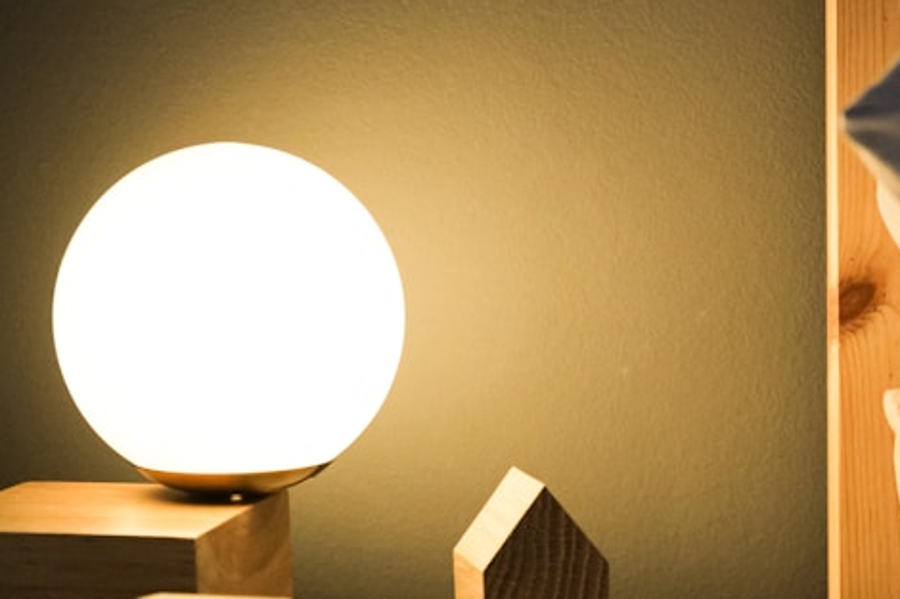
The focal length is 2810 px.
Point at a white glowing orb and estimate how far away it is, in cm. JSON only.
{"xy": [228, 318], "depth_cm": 103.8}
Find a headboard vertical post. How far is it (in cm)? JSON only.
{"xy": [862, 245], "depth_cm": 113.3}
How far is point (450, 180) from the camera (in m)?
1.226
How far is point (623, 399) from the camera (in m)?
1.234
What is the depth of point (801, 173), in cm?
121.4
